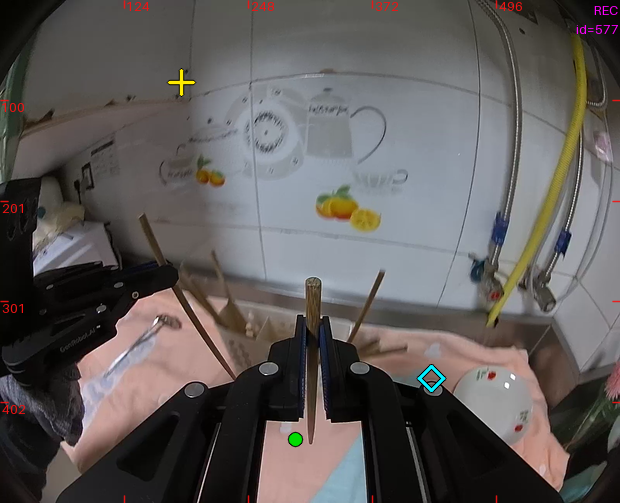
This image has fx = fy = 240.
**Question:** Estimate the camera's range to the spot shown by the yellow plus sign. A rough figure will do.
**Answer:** 27cm

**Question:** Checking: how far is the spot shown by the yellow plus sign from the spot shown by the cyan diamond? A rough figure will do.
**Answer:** 70cm

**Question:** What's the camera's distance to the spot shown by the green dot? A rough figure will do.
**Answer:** 30cm

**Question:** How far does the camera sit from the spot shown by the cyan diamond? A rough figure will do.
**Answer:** 37cm

